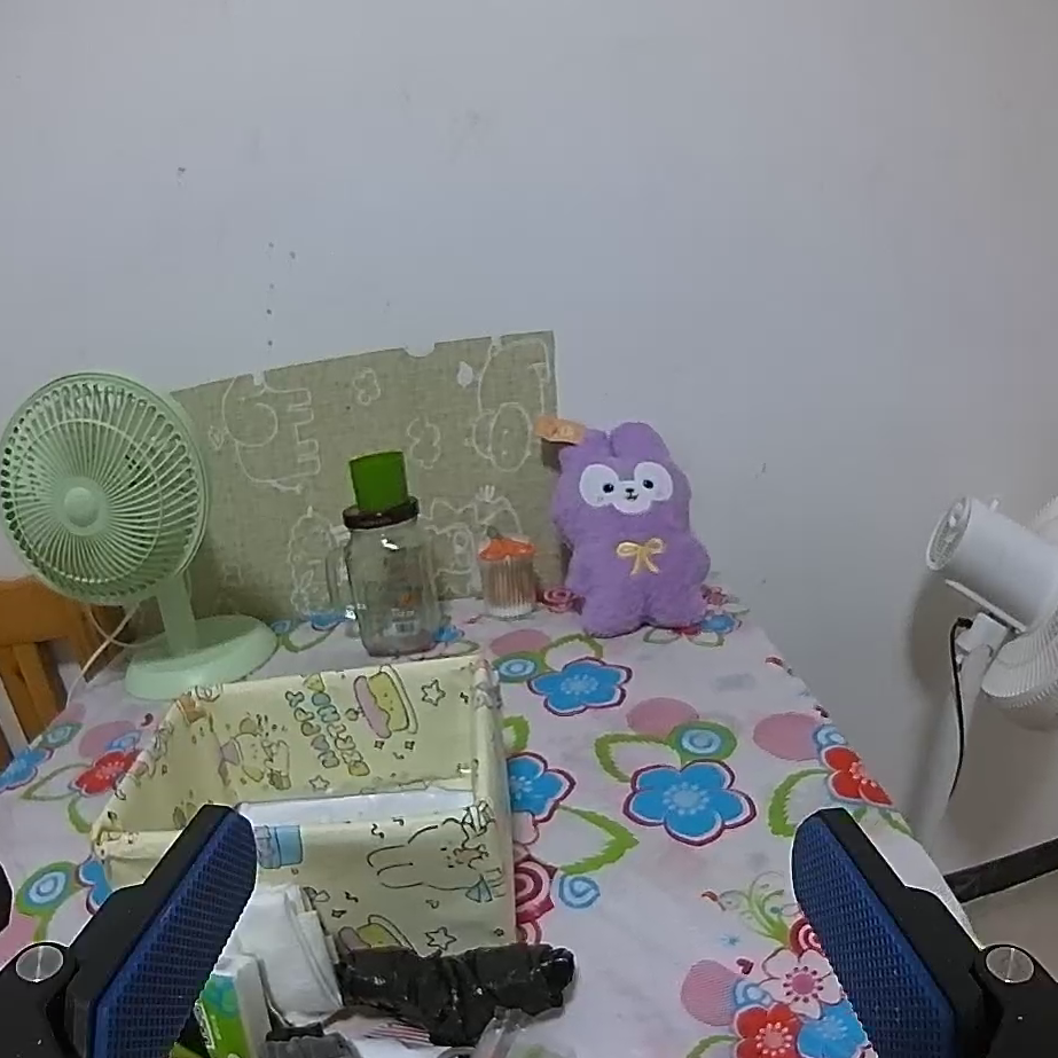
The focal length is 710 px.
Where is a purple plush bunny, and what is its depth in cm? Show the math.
Location: (619, 499)
Opposite edges: (569, 543), (689, 518)
Span in pixels = sqrt((689 - 569)**2 + (543 - 518)**2) = 123 px
Physical span ~ 11.9 cm
Depth = focal length * physical span / span in pixels = 710 * 11.9 / 123 = 68.7 cm
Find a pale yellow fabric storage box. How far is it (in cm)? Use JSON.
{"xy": [370, 777], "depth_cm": 43.0}
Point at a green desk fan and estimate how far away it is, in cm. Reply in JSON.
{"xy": [103, 483], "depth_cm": 50.5}
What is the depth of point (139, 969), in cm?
6.8
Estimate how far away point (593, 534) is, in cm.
65.8
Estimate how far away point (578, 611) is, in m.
0.719
